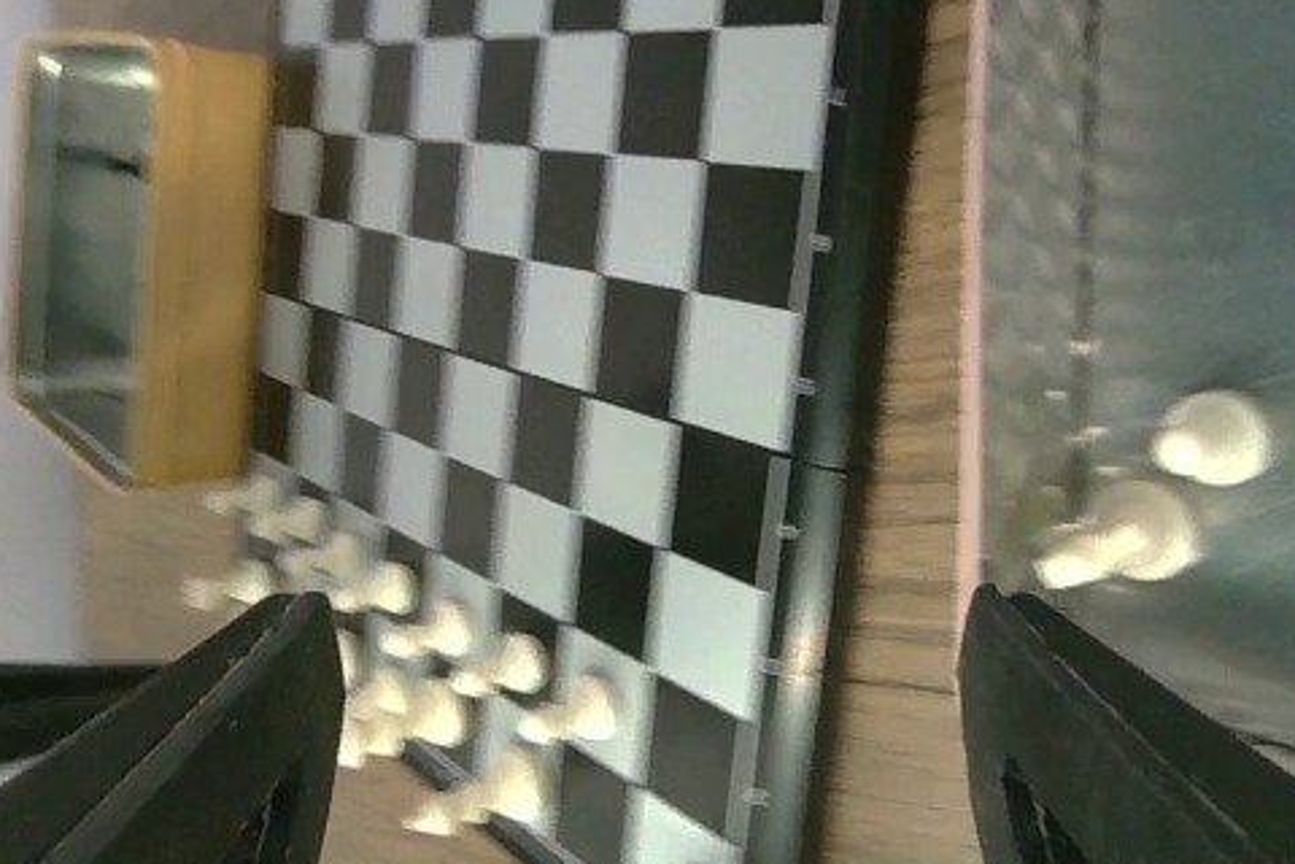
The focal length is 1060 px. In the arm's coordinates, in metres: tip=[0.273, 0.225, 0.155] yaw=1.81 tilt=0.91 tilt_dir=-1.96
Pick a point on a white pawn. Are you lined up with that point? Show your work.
White pawn: pixel (1215, 438)
Going straight down, the gripper lands at: (1177, 502)
Offset right in the image ≈ 0.005 m
Offset up in the image ≈ 0.012 m
Image right, in the arm's axes = (cos(yaw), sin(yaw)) = (cos(1.81), sin(1.81)) = (-0.237, 0.972)
Image up, in the arm's axes = (-sin(yaw), cos(yaw)) = (-0.972, -0.237)
Move = offset right × image right + offset up × image up = 0.005 × (-0.237, 0.972) + 0.012 × (-0.972, -0.237) = (-0.013, 0.002) m
Target = tip + move = (0.273, 0.225) + (-0.013, 0.002) = (0.260, 0.227) m
Distance to move = √((-0.013)² + 0.002²) = 0.013 m
Lined up (within 0.02 m)? 0.013 < 0.02, so yes
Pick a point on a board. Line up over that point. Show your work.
Board: pixel (597, 109)
Going straight down, the gripper lands at: (1177, 502)
Offset right in the image ≈ -0.139 m
Offset up in the image ≈ 0.088 m
Image right, in the arm's axes = (cos(yaw), sin(yaw)) = (cos(1.81), sin(1.81)) = (-0.237, 0.972)
Image up, in the arm's axes = (-sin(yaw), cos(yaw)) = (-0.972, -0.237)
Move = offset right × image right + offset up × image up = -0.139 × (-0.237, 0.972) + 0.088 × (-0.972, -0.237) = (-0.053, -0.156) m
Target = tip + move = (0.273, 0.225) + (-0.053, -0.156) = (0.220, 0.069) m
Distance to move = √((-0.053)² + (-0.156)²) = 0.165 m
Lined up before moving (within 0.02 m)? 0.165 ≥ 0.02, so no
